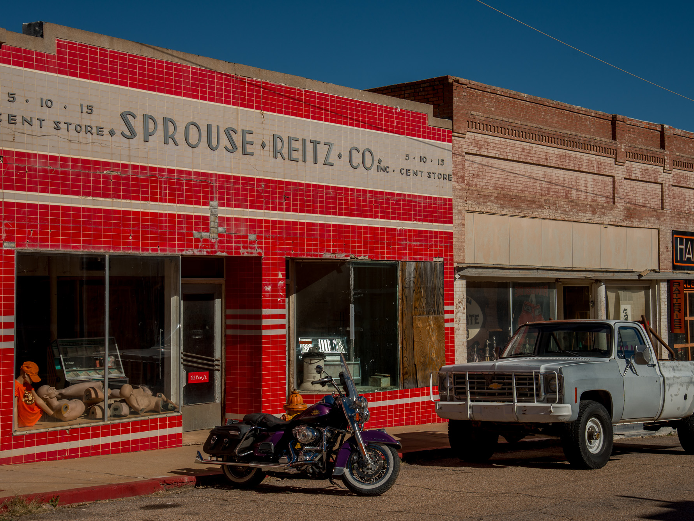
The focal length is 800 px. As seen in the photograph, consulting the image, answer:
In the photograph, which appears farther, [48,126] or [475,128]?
[475,128]

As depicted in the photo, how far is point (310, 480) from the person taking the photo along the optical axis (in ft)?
32.0

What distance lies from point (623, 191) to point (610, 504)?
13.9 m

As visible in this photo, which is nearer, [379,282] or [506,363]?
[506,363]

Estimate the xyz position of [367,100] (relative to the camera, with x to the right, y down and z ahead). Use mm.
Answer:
(384, -2950, 14813)

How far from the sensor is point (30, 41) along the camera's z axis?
10517mm

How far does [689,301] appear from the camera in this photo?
22545 millimetres

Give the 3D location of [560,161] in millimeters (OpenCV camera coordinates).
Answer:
(4948, -2291, 18695)

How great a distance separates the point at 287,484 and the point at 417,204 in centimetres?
741

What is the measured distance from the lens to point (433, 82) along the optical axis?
16.5 m

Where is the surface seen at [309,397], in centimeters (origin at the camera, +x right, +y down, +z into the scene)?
(-64, 232, 1366)

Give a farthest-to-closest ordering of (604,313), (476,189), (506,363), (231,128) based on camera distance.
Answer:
(604,313)
(476,189)
(231,128)
(506,363)

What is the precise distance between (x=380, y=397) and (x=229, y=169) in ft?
16.2

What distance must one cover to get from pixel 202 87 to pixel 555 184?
942cm

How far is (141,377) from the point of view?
11.8m

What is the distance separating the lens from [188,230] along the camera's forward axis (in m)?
12.1

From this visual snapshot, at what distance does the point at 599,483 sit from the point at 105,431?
6462 mm

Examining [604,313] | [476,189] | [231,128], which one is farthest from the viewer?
[604,313]

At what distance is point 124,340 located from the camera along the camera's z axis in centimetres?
1165

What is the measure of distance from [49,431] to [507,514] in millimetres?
6082

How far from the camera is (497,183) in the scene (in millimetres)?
17208

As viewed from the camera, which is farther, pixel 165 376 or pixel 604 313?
pixel 604 313

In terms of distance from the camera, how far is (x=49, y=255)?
10.7 m
